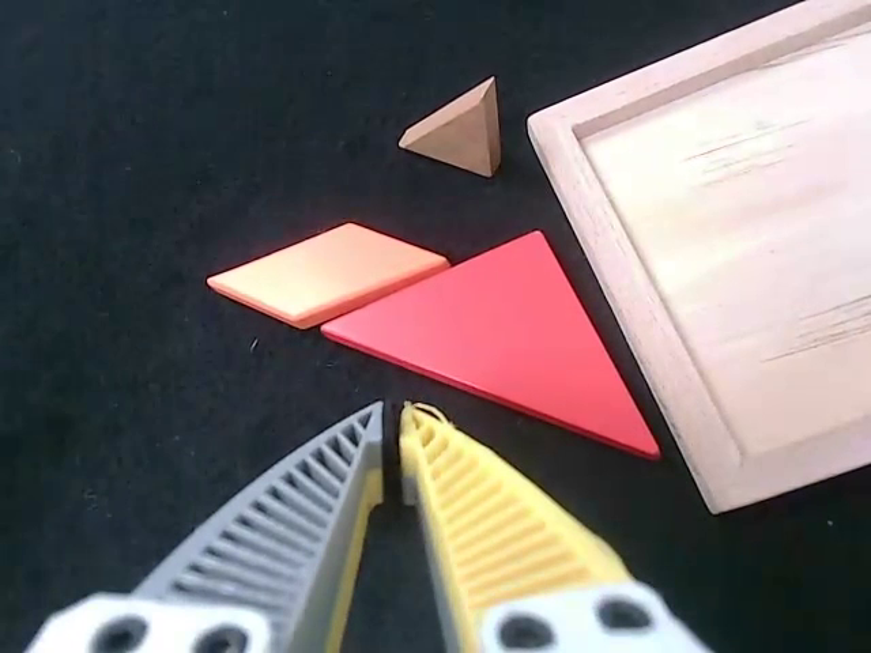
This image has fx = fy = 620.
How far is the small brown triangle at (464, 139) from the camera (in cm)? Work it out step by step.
Physical span ≈ 2.5 cm
Endpoints: (444, 107), (488, 178)
Span in pixels = √((488 − 444)² + (178 − 107)²) = 84 px
Distance = focal length × physical span ÷ span in pixels = 620 × 2.5 ÷ 84 = 18.5 cm
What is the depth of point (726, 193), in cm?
16.9
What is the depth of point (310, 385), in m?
0.178
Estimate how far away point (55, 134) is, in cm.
24.1
